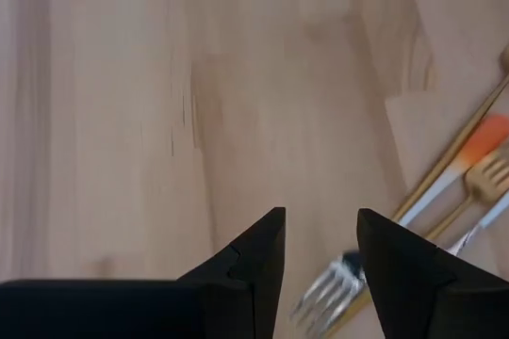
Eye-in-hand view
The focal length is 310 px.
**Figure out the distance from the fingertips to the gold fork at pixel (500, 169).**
6.7 in

